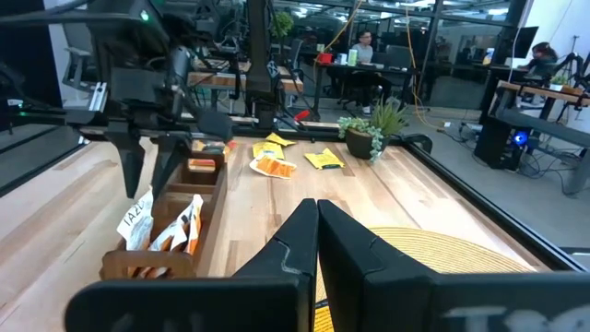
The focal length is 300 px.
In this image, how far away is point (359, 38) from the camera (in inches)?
163.55

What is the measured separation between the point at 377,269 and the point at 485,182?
3.33 meters

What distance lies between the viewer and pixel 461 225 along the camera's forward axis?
0.46m

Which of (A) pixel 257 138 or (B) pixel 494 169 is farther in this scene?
(B) pixel 494 169

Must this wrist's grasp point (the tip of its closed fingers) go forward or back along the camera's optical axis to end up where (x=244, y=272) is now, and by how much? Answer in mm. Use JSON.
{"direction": "back", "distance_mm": 50}

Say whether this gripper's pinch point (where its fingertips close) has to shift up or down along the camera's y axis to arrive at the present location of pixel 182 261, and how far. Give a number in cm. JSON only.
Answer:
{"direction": "down", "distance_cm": 5.5}

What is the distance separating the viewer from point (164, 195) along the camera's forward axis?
383 millimetres

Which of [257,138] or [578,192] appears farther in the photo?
[578,192]

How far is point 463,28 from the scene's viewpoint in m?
4.21

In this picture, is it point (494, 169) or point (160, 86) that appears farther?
point (494, 169)

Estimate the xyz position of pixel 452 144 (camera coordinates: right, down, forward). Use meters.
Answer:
(2.045, -0.270, 3.849)

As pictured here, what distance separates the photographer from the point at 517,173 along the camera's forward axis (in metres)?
3.10

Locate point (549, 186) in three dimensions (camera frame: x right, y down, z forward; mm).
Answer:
(2484, 208, 2878)

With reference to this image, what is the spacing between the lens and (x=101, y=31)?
295 millimetres

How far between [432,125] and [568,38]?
1.76 meters

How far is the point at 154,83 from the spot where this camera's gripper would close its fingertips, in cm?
26.9

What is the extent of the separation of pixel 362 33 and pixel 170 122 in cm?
422.7

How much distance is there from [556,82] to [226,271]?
3.81m

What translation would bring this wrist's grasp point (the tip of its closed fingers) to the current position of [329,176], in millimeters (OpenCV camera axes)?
(59, 3, 468)

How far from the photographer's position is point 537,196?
265.9 cm

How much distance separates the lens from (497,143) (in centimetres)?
317.1

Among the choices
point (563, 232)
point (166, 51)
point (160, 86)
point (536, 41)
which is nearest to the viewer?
point (160, 86)

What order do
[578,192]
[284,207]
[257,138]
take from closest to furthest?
[284,207] → [257,138] → [578,192]

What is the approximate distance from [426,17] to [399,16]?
1.441ft

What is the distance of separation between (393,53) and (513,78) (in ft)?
4.90

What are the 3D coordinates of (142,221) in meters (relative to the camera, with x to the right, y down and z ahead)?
(-0.137, 0.051, 0.272)

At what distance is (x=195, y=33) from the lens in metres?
0.39
